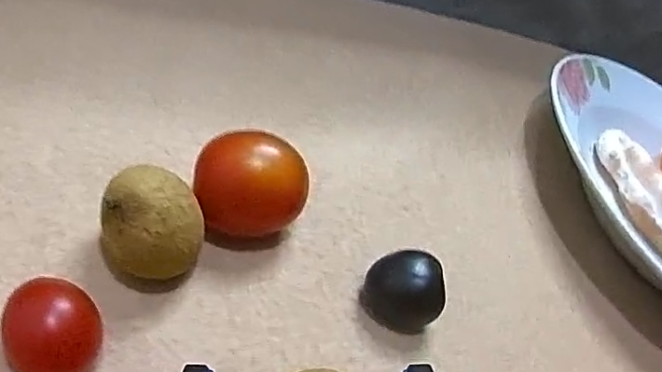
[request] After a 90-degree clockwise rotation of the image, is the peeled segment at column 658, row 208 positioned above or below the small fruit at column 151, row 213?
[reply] Below.
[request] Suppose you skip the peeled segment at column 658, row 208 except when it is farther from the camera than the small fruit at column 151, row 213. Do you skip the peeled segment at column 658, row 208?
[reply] No.
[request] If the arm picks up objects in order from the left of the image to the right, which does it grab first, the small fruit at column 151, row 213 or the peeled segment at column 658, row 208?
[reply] The small fruit.
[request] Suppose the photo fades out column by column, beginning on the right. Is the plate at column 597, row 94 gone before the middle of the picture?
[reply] Yes.
